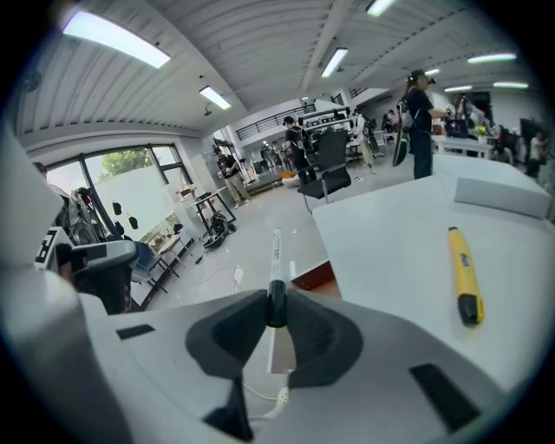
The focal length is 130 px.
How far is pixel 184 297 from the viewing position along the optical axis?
1318 millimetres

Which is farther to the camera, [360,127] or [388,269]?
[360,127]

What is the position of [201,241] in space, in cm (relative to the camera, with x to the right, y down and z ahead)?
(-167.9, 36.2, 262.4)

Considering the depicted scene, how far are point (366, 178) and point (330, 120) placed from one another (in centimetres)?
254.7

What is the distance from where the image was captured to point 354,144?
10.296 feet

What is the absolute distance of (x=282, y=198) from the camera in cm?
307.9

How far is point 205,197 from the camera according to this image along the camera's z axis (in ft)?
7.37

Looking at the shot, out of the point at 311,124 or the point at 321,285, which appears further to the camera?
the point at 311,124

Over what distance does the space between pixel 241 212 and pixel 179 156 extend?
270.4 centimetres

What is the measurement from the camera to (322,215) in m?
0.32

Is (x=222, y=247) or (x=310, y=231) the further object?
(x=222, y=247)

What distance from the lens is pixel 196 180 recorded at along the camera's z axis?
3.51 metres

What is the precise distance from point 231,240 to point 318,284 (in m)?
1.91

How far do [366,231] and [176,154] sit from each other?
15.558 ft

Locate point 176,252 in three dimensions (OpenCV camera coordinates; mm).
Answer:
(-2133, 582, 2318)

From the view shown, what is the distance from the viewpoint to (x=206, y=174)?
343.5 cm

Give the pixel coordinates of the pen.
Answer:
(276, 252)

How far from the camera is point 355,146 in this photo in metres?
3.29
